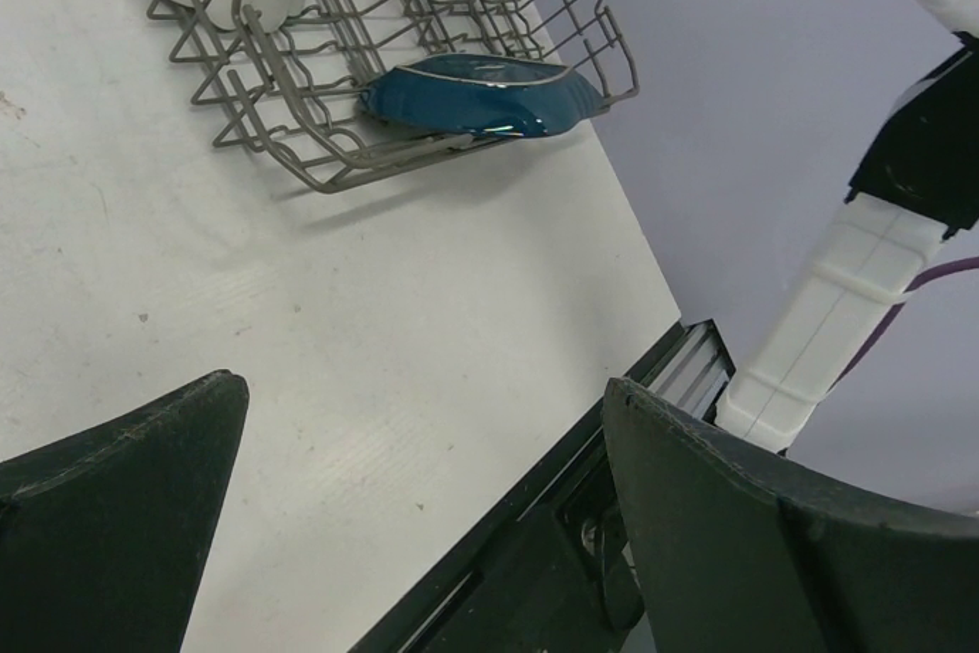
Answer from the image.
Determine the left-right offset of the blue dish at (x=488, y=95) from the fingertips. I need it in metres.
That's 0.03 m to the right.
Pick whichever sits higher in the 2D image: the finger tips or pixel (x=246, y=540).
The finger tips are higher in the 2D image.
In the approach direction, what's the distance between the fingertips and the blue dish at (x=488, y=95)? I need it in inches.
Approximately 13 in.
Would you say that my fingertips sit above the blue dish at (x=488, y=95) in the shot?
No.
